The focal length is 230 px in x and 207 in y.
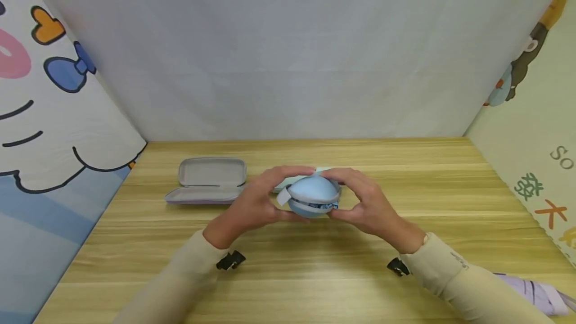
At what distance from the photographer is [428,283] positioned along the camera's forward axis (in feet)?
1.098

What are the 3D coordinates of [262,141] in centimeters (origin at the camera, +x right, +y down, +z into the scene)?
(-9.1, -7.3, 72.2)

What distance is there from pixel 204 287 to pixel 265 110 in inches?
19.86

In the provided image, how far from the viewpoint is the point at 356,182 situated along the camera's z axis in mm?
364

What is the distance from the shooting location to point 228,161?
625mm

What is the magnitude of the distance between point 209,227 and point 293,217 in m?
0.130

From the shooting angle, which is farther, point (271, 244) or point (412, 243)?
point (271, 244)

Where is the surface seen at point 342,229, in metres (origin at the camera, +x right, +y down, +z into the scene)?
(0.108, 0.161, 0.496)

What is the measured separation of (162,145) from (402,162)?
28.79 inches

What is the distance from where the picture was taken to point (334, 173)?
15.07 inches

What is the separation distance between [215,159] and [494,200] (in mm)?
711

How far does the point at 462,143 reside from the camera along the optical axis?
69.8 centimetres

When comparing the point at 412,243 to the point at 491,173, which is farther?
the point at 491,173

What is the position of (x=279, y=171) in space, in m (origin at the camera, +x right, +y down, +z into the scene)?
(-0.019, 0.013, 0.342)

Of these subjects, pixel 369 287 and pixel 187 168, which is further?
pixel 187 168

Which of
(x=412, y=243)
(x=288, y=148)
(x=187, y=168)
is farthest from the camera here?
(x=288, y=148)

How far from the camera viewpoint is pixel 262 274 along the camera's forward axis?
451 mm

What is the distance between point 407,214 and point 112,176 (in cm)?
75.6

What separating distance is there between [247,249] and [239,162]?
0.256 metres

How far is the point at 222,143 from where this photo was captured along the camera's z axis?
2.366ft

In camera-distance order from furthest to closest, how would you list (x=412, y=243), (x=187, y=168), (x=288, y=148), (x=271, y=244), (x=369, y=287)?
(x=288, y=148) → (x=187, y=168) → (x=271, y=244) → (x=369, y=287) → (x=412, y=243)

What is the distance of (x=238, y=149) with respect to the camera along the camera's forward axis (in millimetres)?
698

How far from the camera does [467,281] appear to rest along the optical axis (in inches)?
12.21
